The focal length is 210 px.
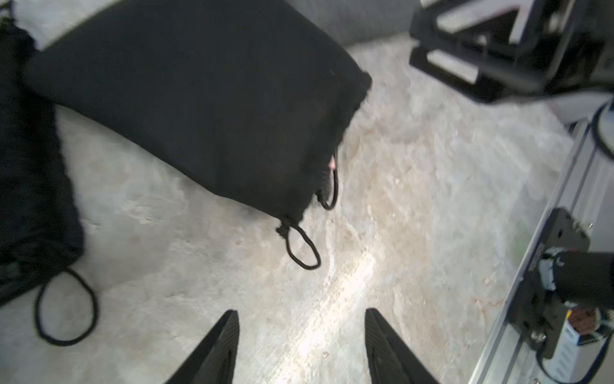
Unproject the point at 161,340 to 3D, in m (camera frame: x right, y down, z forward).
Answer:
(-0.115, 0.110, 0.175)

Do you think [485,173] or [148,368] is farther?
[485,173]

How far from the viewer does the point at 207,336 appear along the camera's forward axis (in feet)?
0.25

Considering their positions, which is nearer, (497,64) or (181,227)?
(497,64)

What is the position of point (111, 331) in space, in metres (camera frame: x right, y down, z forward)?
(-0.150, 0.099, 0.168)

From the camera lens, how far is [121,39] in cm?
17.0

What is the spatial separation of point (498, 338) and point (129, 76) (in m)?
0.47

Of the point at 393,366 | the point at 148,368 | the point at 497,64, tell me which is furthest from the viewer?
the point at 148,368

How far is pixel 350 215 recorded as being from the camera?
0.788ft

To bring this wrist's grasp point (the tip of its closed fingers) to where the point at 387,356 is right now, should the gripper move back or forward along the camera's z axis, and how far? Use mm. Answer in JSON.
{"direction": "back", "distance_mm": 25}

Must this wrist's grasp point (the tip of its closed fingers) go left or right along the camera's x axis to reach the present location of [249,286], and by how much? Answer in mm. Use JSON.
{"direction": "left", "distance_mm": 49}

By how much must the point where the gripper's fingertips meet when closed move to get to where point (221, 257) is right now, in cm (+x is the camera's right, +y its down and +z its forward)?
(-7.5, 0.3, 10.3)

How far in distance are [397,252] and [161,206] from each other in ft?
0.81

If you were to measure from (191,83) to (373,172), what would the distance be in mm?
205

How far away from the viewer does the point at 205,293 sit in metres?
0.19

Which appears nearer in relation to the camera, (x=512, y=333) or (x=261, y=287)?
(x=261, y=287)

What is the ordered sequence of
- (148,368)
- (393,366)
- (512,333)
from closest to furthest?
(393,366), (148,368), (512,333)

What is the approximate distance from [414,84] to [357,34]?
10.3 centimetres

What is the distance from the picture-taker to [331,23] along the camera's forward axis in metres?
0.26

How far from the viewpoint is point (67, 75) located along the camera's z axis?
0.550ft

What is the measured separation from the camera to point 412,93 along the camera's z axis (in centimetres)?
29.8

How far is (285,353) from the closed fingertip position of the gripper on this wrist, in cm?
13.5

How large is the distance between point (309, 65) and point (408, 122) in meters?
0.17

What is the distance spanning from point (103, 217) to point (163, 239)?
0.05 m

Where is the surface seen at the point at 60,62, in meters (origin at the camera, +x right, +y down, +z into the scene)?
(-0.188, -0.097, 0.167)

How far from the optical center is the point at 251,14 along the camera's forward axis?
0.585 feet

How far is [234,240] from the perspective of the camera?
204 mm
